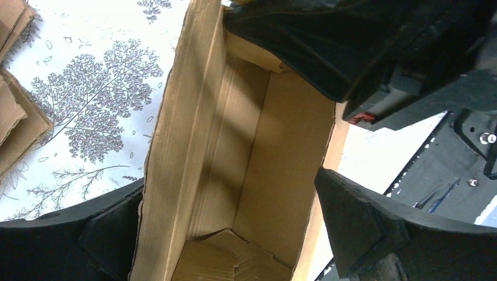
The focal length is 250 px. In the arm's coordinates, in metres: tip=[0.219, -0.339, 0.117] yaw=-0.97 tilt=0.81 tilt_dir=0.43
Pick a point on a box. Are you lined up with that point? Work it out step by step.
Box: at (244, 140)
Going straight down, the gripper lands at: (233, 159)
Error right in the image ~ 0.009 m
Error up in the image ~ 0.015 m
Image right, in the arm's axes = (cos(yaw), sin(yaw)) = (cos(-0.97), sin(-0.97)) = (0.565, -0.825)
Image up, in the arm's axes = (-sin(yaw), cos(yaw)) = (0.825, 0.565)
Move = error right * image right + error up * image up = 0.009 * (0.565, -0.825) + 0.015 * (0.825, 0.565) = (0.017, 0.001) m
Target = tip + move = (0.219, -0.339) + (0.017, 0.001) = (0.236, -0.338) m
Length of the move = sqrt(0.017**2 + 0.001**2) = 0.017 m
Lined up (within 0.02 m)? 0.017 < 0.02, so yes
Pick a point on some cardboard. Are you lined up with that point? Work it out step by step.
Cardboard: at (33, 126)
Going straight down, the gripper lands at: (233, 159)
Error right in the image ~ -0.152 m
Error up in the image ~ 0.027 m
Image right, in the arm's axes = (cos(yaw), sin(yaw)) = (cos(-0.97), sin(-0.97)) = (0.565, -0.825)
Image up, in the arm's axes = (-sin(yaw), cos(yaw)) = (0.825, 0.565)
Move = error right * image right + error up * image up = -0.152 * (0.565, -0.825) + 0.027 * (0.825, 0.565) = (-0.064, 0.141) m
Target = tip + move = (0.219, -0.339) + (-0.064, 0.141) = (0.155, -0.198) m
Length of the move = sqrt((-0.064)**2 + 0.141**2) = 0.155 m
Lined up (within 0.02 m)? 0.155 >= 0.02, so no
